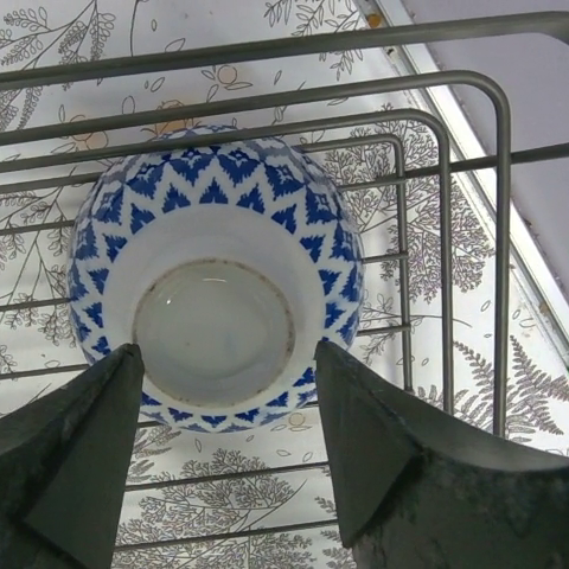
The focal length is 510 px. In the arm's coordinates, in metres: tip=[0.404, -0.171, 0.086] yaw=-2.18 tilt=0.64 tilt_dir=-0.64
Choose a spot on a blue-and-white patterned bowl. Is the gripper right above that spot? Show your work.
Blue-and-white patterned bowl: at (216, 266)
Where the gripper would land: (227, 353)
Offset right in the image ≈ -0.003 m
Offset up in the image ≈ 0.025 m
Image right, in the arm's axes = (cos(yaw), sin(yaw)) = (cos(-2.18), sin(-2.18)) = (-0.572, -0.820)
Image up, in the arm's axes = (-sin(yaw), cos(yaw)) = (0.820, -0.572)
Move = offset right * image right + offset up * image up = -0.003 * (-0.572, -0.820) + 0.025 * (0.820, -0.572) = (0.022, -0.012) m
Target = tip + move = (0.404, -0.171) + (0.022, -0.012) = (0.426, -0.183) m
Distance to move = sqrt(0.022^2 + (-0.012)^2) = 0.025 m
Lined up (within 0.02 m)? 0.025 >= 0.02, so no
